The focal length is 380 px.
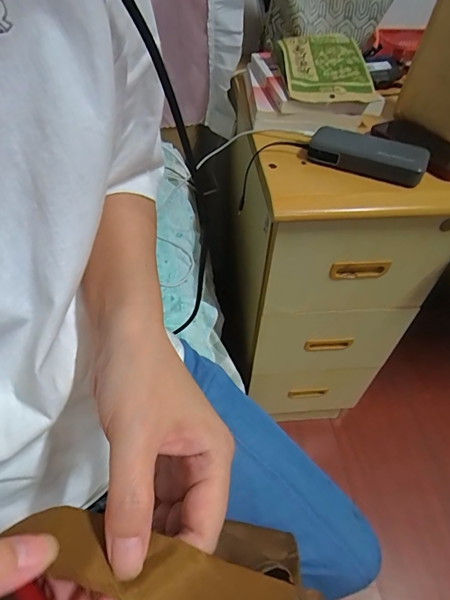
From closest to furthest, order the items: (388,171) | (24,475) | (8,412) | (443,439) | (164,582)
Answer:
(164,582), (8,412), (24,475), (388,171), (443,439)

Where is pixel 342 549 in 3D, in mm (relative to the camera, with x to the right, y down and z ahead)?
(140, 297, 451)

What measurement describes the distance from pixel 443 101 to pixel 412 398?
0.871 metres

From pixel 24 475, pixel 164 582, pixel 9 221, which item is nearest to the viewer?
pixel 164 582

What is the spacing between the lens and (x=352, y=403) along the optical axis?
3.078 ft

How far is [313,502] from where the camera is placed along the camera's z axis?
46.0cm

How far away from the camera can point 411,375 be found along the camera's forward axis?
1.262m

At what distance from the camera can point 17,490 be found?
0.911 ft

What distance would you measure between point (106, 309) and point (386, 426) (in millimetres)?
1091

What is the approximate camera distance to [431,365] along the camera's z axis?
1.271 metres

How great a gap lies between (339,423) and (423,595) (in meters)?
0.412

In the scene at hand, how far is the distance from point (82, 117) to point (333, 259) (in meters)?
0.468

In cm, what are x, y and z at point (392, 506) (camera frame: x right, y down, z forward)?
(41.5, 51.1, 93.6)

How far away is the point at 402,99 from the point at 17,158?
0.694m

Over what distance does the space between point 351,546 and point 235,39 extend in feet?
2.974

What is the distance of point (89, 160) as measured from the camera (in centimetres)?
20.5

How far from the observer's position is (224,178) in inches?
41.26

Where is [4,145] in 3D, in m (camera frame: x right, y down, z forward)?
(-0.109, -0.076, 0.188)

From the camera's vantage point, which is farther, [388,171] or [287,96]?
[287,96]

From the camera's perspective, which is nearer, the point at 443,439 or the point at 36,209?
the point at 36,209

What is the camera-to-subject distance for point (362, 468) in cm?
101.1

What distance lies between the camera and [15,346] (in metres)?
0.242

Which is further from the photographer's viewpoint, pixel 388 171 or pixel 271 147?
pixel 271 147
